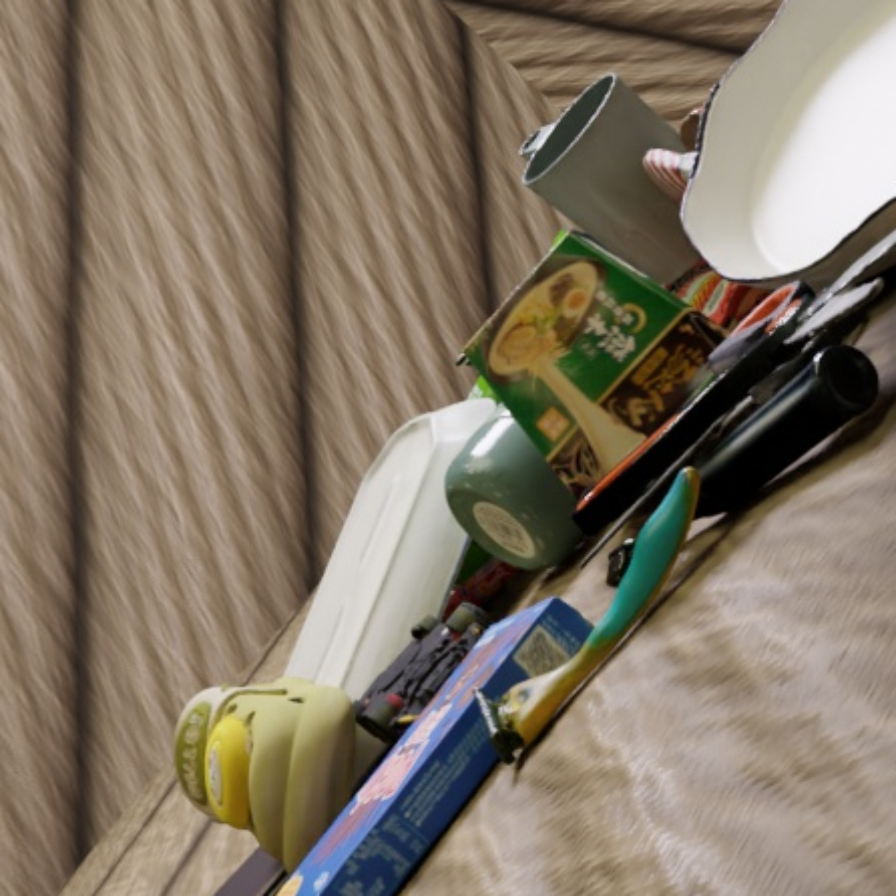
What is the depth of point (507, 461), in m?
1.133
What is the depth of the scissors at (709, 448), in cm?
82.9
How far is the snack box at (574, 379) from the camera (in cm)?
90.0
